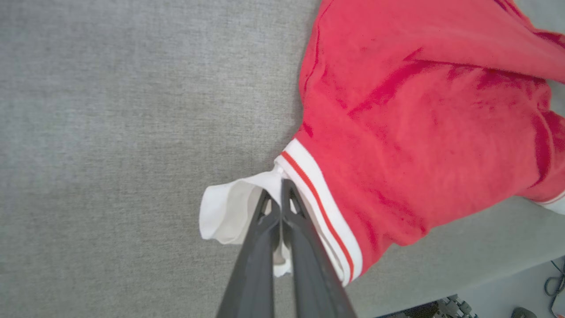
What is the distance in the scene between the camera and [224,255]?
0.143 meters

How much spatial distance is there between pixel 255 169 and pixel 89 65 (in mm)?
111

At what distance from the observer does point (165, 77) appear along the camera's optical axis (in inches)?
4.97

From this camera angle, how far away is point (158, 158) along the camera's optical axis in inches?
4.99

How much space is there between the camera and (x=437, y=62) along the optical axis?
0.172 m

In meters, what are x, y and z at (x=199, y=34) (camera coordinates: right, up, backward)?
(-0.051, 0.083, -0.131)

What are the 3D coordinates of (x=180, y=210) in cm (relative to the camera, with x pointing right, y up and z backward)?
(-6.3, -2.5, -13.2)

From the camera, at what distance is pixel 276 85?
0.474ft

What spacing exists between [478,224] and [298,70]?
0.236 metres

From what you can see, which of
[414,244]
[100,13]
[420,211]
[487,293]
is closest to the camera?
[100,13]

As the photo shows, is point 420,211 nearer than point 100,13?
No

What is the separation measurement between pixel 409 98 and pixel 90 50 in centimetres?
21.3

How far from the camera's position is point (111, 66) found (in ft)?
0.389

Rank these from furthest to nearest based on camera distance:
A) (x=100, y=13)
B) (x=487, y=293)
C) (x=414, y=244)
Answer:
1. (x=487, y=293)
2. (x=414, y=244)
3. (x=100, y=13)

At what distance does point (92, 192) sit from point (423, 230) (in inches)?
8.72

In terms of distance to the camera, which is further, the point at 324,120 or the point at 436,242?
the point at 436,242

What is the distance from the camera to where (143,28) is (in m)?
0.123

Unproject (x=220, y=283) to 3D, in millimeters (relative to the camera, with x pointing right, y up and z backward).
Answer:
(-42, -78, -145)

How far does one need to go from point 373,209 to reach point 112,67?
18.3cm

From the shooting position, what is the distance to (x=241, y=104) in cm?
13.9

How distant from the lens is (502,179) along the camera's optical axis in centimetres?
18.3

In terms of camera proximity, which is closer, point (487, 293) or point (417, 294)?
point (417, 294)

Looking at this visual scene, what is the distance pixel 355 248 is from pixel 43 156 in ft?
0.611
